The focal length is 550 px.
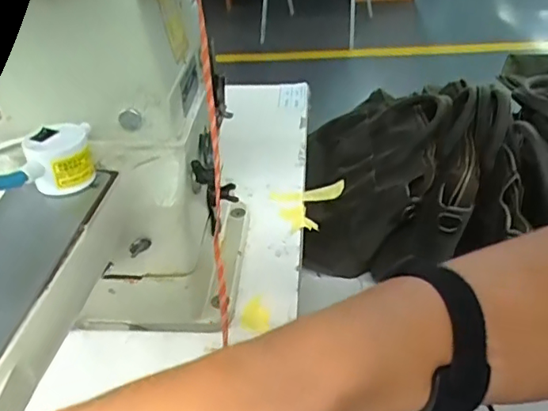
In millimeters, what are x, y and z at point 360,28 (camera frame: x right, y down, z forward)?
(417, -856, 2669)

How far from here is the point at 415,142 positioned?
0.73 m

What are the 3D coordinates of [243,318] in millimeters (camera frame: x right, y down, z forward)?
(-25, 93, 456)

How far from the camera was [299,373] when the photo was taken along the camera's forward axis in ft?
0.66

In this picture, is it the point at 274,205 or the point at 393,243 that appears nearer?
the point at 274,205

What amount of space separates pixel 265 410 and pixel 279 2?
2.72 metres

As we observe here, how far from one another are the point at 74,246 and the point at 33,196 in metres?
0.06

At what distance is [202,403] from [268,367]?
2.8cm

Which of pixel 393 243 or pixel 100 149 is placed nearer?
pixel 100 149

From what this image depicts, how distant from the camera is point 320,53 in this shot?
2.73m

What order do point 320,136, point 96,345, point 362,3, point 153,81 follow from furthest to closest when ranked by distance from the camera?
point 362,3, point 320,136, point 96,345, point 153,81

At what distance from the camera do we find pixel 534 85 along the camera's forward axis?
0.73 metres

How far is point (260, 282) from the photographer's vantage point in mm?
489

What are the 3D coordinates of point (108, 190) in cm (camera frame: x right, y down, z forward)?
(-10.2, -0.9, 34.0)

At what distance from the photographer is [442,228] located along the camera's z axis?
0.63 m

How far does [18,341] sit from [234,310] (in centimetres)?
23.0

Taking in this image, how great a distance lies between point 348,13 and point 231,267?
7.036ft

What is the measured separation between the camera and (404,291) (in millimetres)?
246

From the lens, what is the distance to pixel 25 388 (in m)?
0.25

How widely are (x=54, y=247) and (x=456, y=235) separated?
1.572 feet

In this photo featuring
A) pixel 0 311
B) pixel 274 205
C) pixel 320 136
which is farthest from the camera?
pixel 320 136

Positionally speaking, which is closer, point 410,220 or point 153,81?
point 153,81

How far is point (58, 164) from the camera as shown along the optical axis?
1.046 feet
